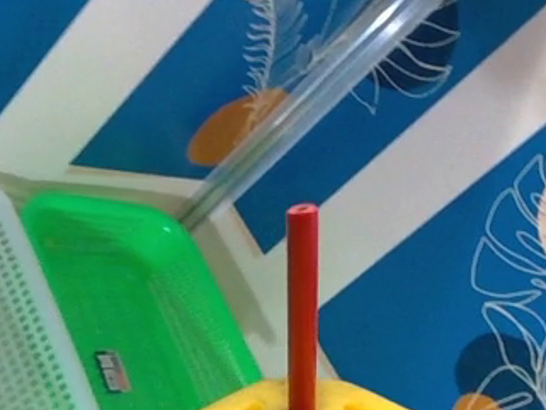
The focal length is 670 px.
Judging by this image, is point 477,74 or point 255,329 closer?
point 477,74

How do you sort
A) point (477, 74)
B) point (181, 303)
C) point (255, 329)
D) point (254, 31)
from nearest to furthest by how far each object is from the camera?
point (254, 31), point (477, 74), point (181, 303), point (255, 329)

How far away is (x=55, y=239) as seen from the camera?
0.828 meters

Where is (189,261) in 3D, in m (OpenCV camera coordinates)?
(-0.111, 0.074, 0.910)

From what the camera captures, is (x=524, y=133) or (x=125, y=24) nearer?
(x=125, y=24)

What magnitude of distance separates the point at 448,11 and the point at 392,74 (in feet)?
0.356

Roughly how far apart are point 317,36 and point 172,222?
31.5cm

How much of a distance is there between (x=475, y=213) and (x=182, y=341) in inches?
16.18

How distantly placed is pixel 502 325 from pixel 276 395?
2.536 ft

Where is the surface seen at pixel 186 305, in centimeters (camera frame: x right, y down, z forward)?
(-11.5, 13.2, 90.2)

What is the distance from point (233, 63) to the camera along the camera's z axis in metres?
0.798

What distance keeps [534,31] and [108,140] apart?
1.737 feet

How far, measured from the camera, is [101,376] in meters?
0.787

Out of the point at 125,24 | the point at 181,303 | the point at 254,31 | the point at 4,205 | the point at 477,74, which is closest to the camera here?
the point at 125,24

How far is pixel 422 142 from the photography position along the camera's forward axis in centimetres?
86.2

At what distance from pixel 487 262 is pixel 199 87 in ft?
1.340

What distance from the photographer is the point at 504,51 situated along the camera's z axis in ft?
2.651

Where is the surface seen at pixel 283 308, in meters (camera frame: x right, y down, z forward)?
(0.015, 0.147, 0.966)

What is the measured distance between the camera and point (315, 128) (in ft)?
3.109

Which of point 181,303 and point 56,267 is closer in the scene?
point 56,267

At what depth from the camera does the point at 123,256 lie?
923 mm

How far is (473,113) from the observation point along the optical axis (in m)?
0.827

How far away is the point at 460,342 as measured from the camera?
2.713 ft
